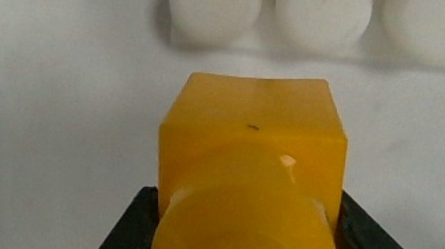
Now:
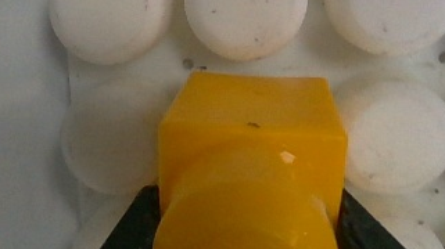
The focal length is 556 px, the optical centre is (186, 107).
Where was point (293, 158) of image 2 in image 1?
moved
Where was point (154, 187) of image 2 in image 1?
on the gripper
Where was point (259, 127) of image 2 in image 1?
moved
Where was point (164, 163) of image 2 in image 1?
on the gripper
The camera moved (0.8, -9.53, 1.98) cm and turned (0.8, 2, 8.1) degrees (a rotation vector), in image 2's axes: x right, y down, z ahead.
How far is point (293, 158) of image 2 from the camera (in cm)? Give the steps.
Match in image 1: it moved, so can't triangulate
Depth by eye ~ 8.7 cm
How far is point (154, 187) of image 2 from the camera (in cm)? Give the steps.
Match in image 1: it moves with the camera, so can't triangulate
Depth by eye ~ 9.5 cm
